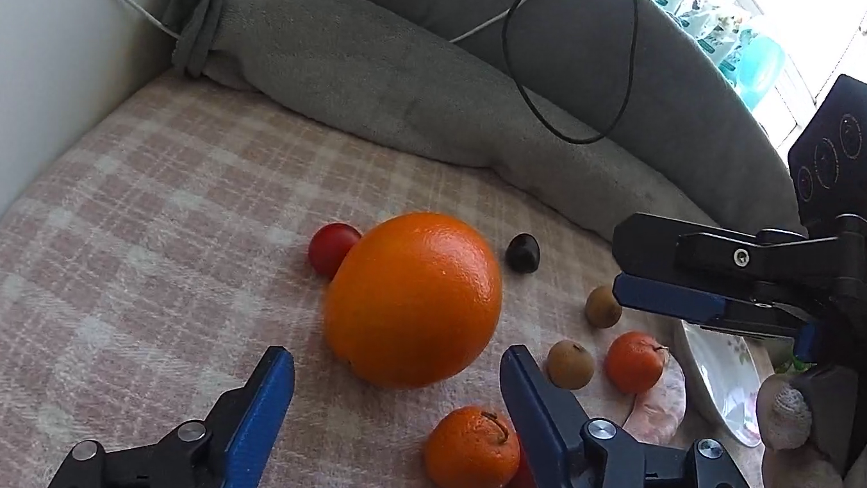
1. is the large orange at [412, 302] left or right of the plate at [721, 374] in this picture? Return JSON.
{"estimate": "left"}
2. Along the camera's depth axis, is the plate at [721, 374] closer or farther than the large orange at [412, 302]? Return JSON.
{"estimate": "farther"}
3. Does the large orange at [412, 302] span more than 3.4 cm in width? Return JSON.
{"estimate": true}
